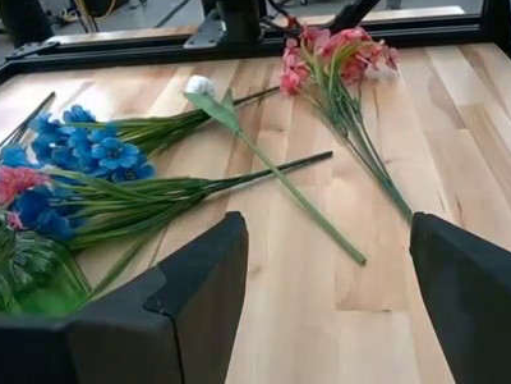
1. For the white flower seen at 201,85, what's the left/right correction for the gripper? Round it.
Probably 12 cm left.
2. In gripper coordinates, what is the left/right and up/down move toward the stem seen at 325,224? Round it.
Go 1 cm right and 10 cm down.
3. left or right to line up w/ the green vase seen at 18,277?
Left for the green vase seen at 18,277.
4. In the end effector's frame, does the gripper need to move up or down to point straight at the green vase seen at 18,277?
Move down.
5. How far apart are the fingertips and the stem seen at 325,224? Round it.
roughly 21 cm
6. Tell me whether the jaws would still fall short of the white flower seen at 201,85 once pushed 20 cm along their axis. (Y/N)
Y
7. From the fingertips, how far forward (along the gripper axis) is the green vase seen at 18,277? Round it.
Around 11 cm forward.
